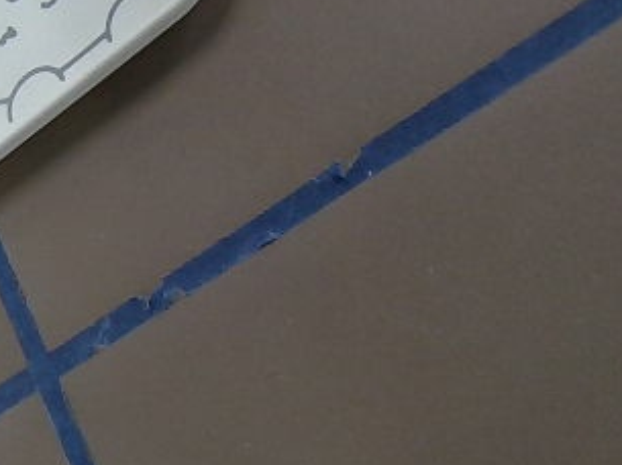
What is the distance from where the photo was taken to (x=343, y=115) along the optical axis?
29.5cm

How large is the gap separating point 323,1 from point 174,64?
2.19 inches

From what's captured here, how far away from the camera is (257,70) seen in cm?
30.8

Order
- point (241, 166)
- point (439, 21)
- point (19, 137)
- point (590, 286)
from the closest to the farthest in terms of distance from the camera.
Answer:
point (590, 286) < point (439, 21) < point (241, 166) < point (19, 137)

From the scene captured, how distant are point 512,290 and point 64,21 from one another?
185 millimetres

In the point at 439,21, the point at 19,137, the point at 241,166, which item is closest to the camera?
the point at 439,21

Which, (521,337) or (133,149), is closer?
(521,337)

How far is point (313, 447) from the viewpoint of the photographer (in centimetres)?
28.8

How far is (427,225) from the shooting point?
0.282m

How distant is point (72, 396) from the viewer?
324mm

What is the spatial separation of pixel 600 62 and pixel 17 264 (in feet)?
0.680

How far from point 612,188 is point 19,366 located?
0.683ft

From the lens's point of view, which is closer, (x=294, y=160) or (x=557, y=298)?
(x=557, y=298)

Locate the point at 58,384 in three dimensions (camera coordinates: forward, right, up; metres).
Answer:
(0.326, -0.090, -0.054)

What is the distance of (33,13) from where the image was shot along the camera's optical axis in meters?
0.344

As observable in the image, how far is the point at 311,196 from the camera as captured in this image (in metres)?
0.297

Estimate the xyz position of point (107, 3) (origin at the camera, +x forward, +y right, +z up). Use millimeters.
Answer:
(331, -72, 81)

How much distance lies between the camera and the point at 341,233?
29.2 centimetres

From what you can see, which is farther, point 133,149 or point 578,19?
point 133,149

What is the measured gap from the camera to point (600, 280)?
0.861 feet

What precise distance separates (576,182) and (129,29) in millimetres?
158

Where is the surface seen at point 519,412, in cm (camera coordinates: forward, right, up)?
(26.7, 5.7, -5.0)
